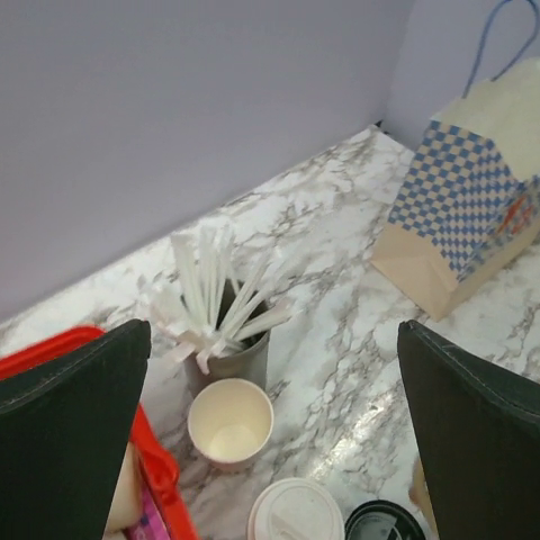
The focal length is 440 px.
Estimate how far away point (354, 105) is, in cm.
90.2
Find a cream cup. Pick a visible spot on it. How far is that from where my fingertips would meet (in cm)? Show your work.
Where the fingertips would meet: pixel (272, 331), depth ≈ 14.9 cm
Cream cup: pixel (232, 413), depth ≈ 50.6 cm
Ahead = object depth - fingertip depth = 50.6 - 14.9 = 35.7 cm
Right of the fingertips ≈ -6.1 cm
Down from the fingertips ≈ 14.0 cm
Straight-line distance = sqrt(ahead^2 + right^2 + down^2) = sqrt(35.7^2 + (-6.1)^2 + 14.0^2) = 38.8 cm
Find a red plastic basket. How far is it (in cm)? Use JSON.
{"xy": [161, 471], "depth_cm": 30.0}
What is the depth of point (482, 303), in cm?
70.8
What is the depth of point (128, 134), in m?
0.581
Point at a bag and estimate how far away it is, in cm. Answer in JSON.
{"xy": [498, 158], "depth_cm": 49.5}
